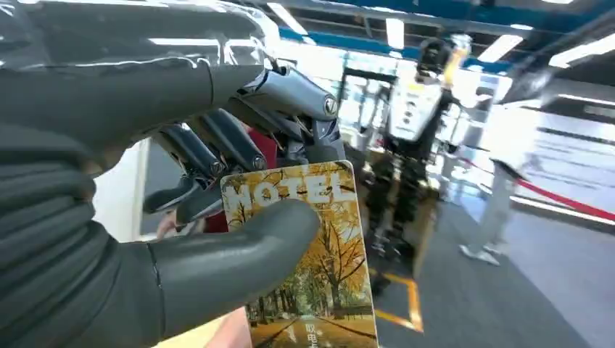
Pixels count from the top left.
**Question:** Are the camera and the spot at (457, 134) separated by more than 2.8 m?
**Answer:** no

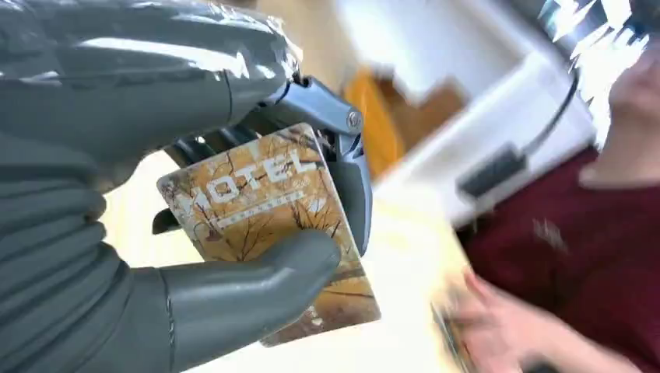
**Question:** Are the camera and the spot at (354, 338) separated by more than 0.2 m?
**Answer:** yes

